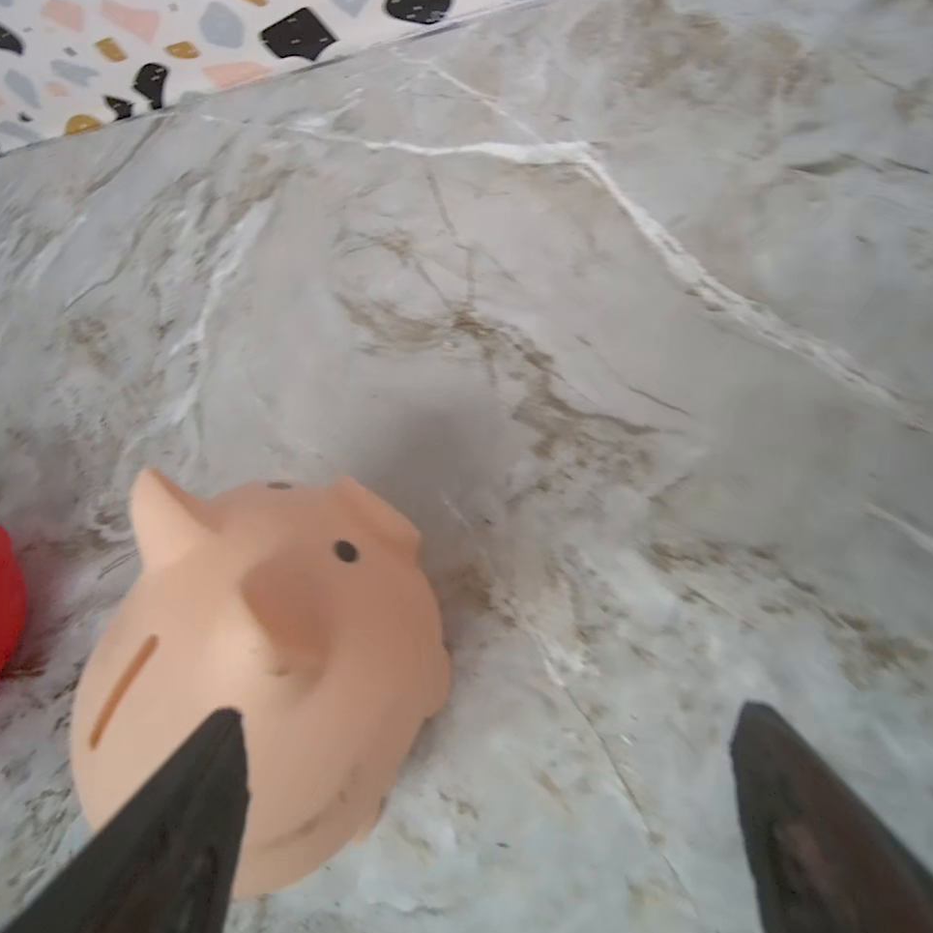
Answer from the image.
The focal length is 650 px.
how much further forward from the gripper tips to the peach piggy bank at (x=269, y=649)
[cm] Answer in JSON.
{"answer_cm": 5.3}
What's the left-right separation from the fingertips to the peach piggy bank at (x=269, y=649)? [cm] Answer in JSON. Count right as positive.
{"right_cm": -5.6}
